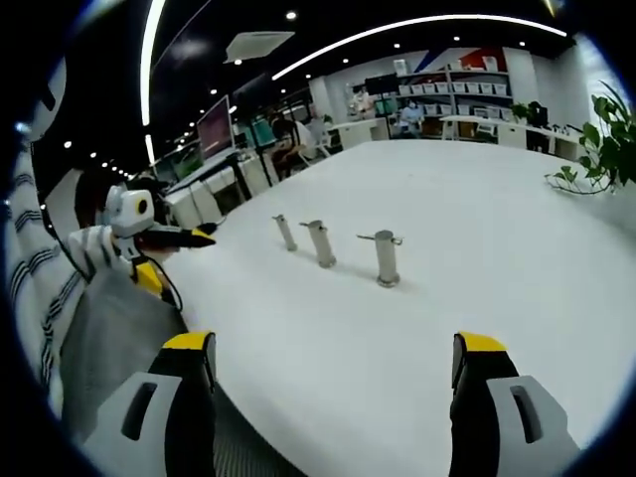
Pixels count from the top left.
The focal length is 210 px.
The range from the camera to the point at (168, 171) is 4.0 metres.
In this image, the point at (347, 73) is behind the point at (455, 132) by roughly 0.7 metres.
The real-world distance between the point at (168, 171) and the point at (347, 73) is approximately 5.4 metres.
